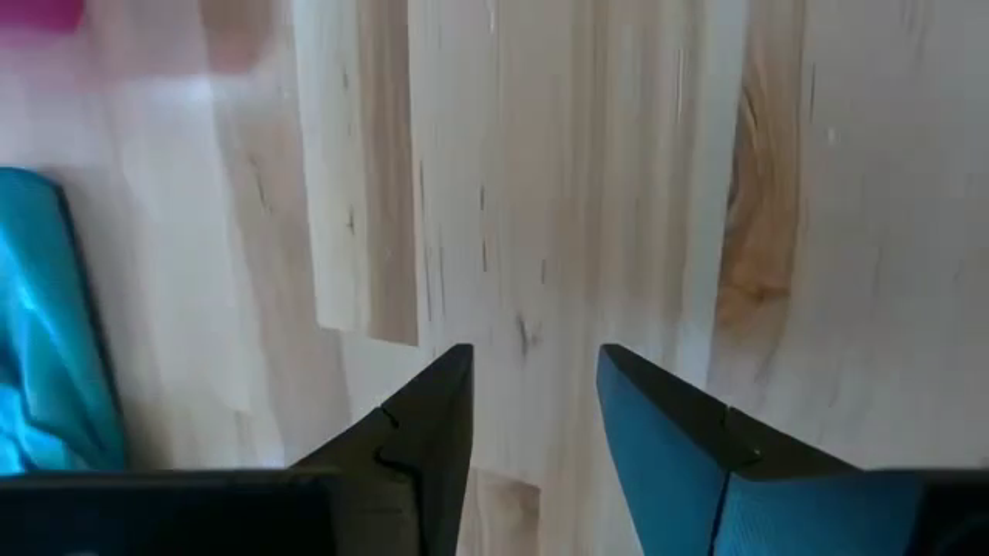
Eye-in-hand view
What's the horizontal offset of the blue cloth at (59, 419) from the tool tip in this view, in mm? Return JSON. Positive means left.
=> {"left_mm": 225}
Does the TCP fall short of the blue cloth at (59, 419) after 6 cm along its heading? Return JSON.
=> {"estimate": true}
